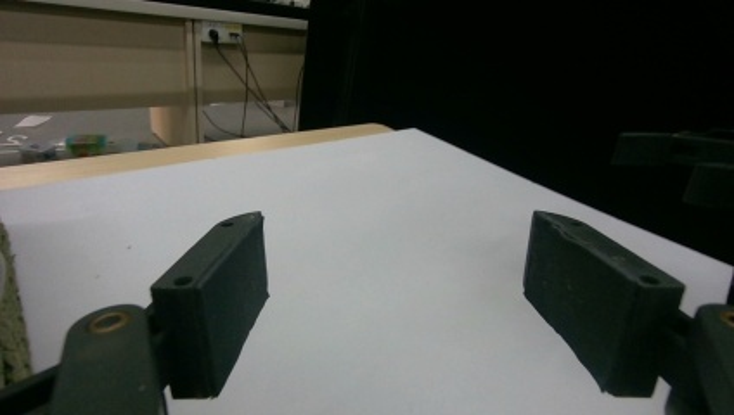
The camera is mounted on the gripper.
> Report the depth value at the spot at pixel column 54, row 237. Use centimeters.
The range from the camera to the spot at pixel column 54, row 237 is 29.3 centimetres.
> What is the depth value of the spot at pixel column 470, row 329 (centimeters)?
The distance from the camera to the spot at pixel column 470, row 329 is 29.2 centimetres.
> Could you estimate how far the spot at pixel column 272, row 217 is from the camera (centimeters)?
Relative to the camera, the spot at pixel column 272, row 217 sits at a depth of 37.9 centimetres.
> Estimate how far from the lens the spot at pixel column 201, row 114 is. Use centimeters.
Measured from the camera, the spot at pixel column 201, row 114 is 167.9 centimetres away.
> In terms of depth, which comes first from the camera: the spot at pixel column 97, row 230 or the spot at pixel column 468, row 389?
For the spot at pixel column 97, row 230 versus the spot at pixel column 468, row 389, closer to the camera is the spot at pixel column 468, row 389.
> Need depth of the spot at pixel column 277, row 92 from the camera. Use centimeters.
The spot at pixel column 277, row 92 is at a depth of 190.0 centimetres.
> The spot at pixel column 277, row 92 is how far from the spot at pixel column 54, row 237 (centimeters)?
The segment joining the spot at pixel column 54, row 237 and the spot at pixel column 277, row 92 has a length of 172.9 centimetres.
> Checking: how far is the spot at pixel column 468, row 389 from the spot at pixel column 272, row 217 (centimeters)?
The vector from the spot at pixel column 468, row 389 to the spot at pixel column 272, row 217 has a length of 23.7 centimetres.
